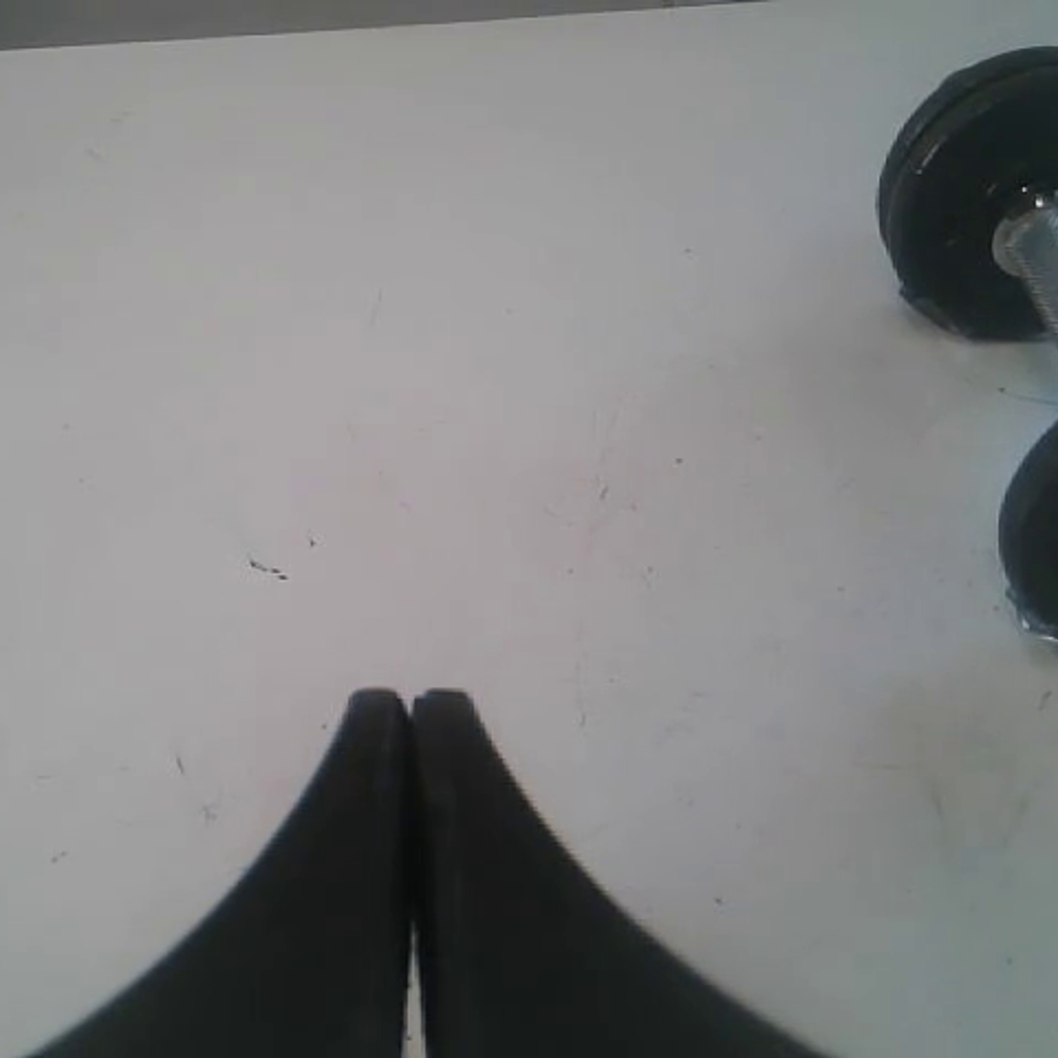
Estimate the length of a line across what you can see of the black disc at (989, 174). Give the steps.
Physical size ≈ 9.3 cm
Edges: (989, 60), (989, 338)
Size in the image = 338 − 60 = 278 px
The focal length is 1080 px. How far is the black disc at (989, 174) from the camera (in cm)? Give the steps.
Distance from the camera = focal length × physical size / size in the image = 1080 × 9.3 / 278 = 36.1 cm
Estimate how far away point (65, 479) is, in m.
0.348
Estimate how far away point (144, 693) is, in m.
0.281
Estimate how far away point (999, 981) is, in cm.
21.8
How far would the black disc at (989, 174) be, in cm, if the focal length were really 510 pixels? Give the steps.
Distance from the camera = focal length × physical size / size in the image = 510 × 9.3 / 278 = 17.1 cm
